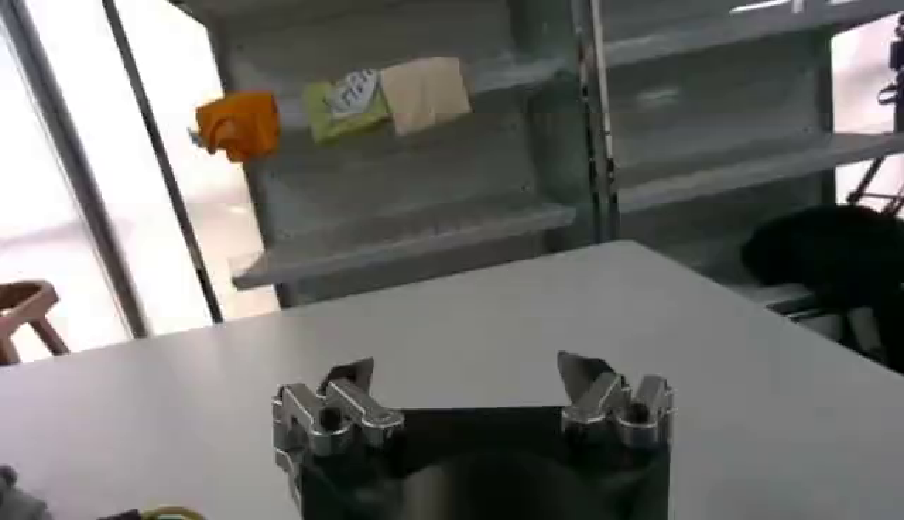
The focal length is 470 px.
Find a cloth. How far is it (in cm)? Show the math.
Position in the image: (421, 84)
Edge pixels: (389, 103), (464, 82)
Size in the image = sqrt((464 - 389)^2 + (103 - 82)^2) = 78 px
Physical size: about 18.4 cm
Depth = focal length * physical size / size in the image = 470 * 18.4 / 78 = 110.9 cm
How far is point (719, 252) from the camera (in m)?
1.633
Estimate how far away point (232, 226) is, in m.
1.729
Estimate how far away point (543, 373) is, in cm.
37.6
